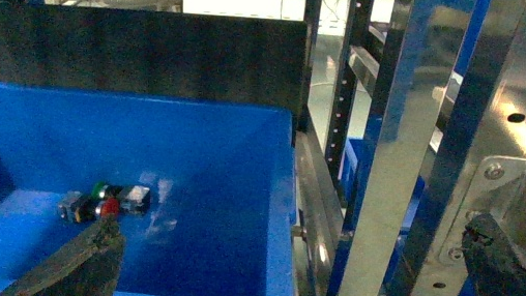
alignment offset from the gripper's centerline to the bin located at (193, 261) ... left 9.1 centimeters / down 32.0 centimeters
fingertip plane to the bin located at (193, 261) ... 28.9 centimeters
